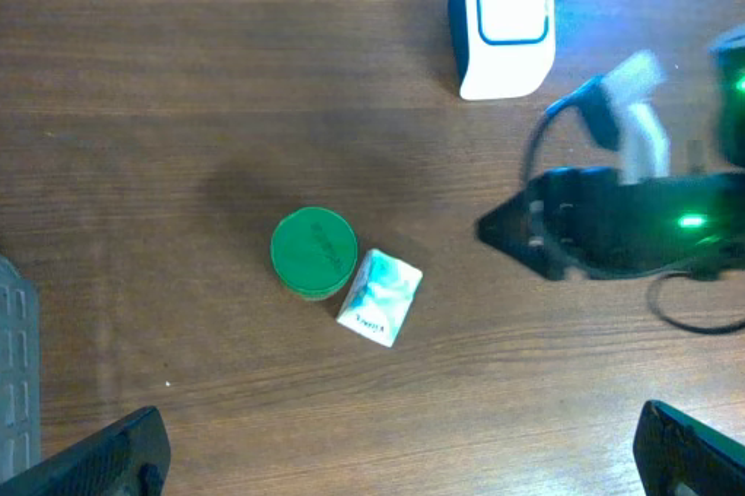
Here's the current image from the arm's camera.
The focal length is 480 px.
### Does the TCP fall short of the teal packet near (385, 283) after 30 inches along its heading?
no

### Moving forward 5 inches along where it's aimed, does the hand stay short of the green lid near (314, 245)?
yes

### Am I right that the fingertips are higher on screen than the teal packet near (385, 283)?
no

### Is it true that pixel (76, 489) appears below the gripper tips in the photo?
yes

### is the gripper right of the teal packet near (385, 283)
yes

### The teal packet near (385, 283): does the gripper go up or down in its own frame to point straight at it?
down

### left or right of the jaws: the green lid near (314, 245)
left

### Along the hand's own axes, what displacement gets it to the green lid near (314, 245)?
2.7 inches left; 3.0 inches down; 10.3 inches forward

